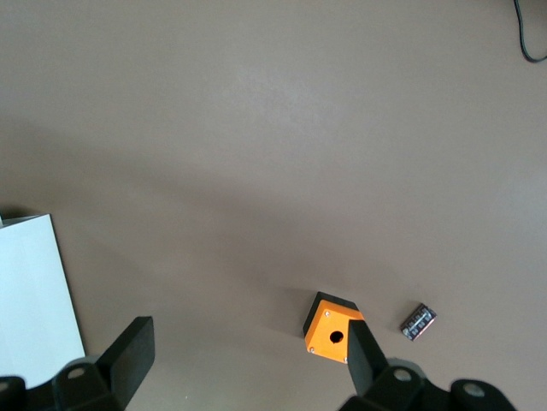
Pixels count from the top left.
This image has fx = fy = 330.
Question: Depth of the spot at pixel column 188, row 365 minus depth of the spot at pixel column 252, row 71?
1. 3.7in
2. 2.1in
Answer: 1

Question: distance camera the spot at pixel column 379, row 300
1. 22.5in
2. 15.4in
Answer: 1

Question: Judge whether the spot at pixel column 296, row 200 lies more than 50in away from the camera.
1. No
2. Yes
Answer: 1

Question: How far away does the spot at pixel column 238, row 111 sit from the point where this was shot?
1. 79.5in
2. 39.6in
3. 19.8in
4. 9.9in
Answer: 3

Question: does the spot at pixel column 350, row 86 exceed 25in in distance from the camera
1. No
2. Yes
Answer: 1

